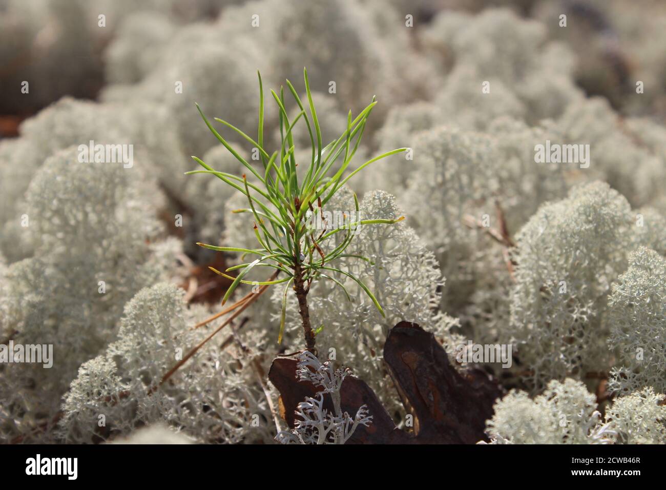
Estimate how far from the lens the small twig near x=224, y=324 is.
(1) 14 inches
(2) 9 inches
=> (2)
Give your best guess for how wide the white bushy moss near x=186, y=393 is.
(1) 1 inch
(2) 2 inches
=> (2)
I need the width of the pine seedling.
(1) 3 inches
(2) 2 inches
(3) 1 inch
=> (2)
